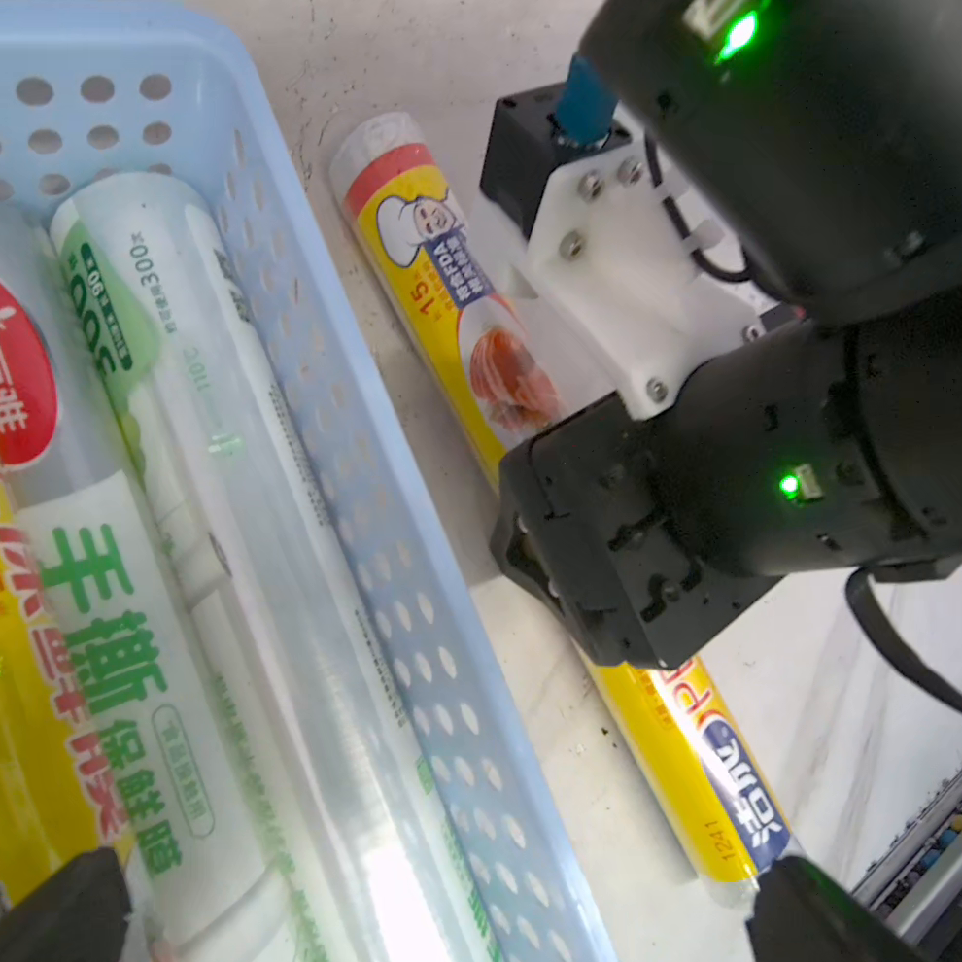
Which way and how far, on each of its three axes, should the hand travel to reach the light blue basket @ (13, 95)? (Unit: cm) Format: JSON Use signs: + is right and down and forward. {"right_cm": -11.0, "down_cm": -10.3, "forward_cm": 12.9}
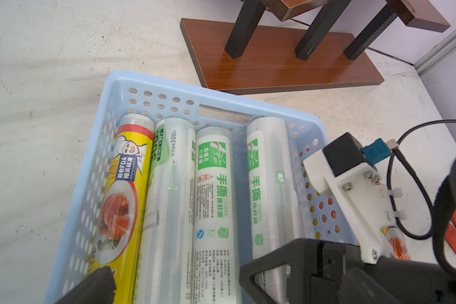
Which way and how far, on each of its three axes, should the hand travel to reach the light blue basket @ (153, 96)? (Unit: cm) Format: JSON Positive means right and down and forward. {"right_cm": -8.2, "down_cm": -2.1, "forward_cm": 18.3}
